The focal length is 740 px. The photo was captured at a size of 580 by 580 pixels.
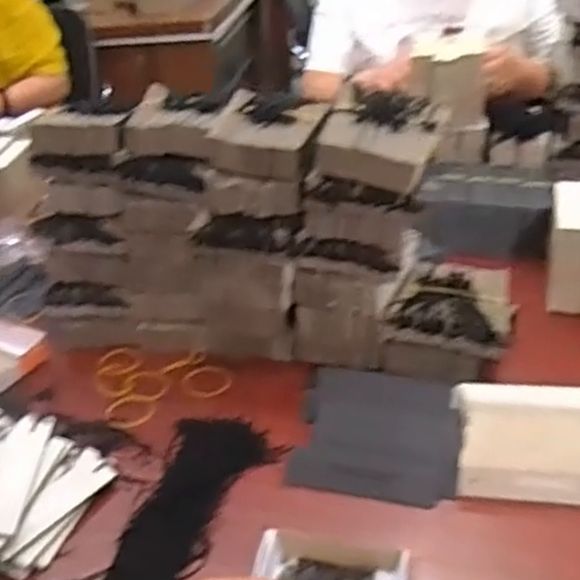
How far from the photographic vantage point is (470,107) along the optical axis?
1183 mm

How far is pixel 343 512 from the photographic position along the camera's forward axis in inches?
25.49

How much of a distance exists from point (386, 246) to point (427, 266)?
111 mm

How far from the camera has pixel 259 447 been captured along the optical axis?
27.52 inches

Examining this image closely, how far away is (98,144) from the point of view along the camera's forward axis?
75.4 cm

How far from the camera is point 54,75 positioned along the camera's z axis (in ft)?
6.08

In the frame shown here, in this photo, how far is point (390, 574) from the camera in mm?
577

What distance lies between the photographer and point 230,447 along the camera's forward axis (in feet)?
2.29

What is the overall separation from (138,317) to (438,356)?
332mm

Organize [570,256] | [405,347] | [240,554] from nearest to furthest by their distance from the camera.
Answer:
[240,554] < [405,347] < [570,256]

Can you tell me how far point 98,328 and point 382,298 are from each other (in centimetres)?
32.8

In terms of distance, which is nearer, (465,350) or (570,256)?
(465,350)

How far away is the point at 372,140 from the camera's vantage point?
0.70 m

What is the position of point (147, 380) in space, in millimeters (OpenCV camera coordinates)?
(-156, 99, 795)

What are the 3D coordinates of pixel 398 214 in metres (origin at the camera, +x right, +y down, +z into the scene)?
(0.100, -0.071, 0.727)

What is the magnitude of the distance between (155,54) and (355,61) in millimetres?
897

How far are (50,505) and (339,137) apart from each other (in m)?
0.42

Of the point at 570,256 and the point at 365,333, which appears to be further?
the point at 570,256

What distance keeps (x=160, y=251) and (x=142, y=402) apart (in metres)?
0.17

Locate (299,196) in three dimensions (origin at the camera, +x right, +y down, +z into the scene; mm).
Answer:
(7, -90, 724)

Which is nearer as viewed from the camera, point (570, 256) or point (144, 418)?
point (144, 418)

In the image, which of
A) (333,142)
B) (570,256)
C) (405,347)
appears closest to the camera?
(333,142)

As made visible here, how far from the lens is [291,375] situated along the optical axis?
2.623ft
